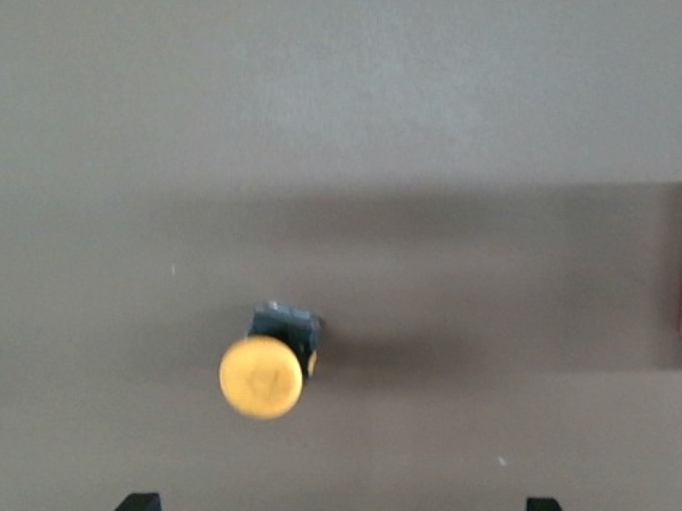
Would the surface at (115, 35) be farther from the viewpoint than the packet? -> I can't spot any packet.
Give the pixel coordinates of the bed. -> I can't answer that: there isn't a bed in the photo.
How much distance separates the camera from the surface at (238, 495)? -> Along the camera's viewing axis, the surface at (238, 495) is 38.9 cm out.
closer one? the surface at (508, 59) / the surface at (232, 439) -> Of the surface at (508, 59) and the surface at (232, 439), the lower depth value goes to the surface at (508, 59).
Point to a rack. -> I'd need a view that shows the rack, and this one doesn't.
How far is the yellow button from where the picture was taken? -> From the viewpoint of this photo, the yellow button is 28.9 cm away.
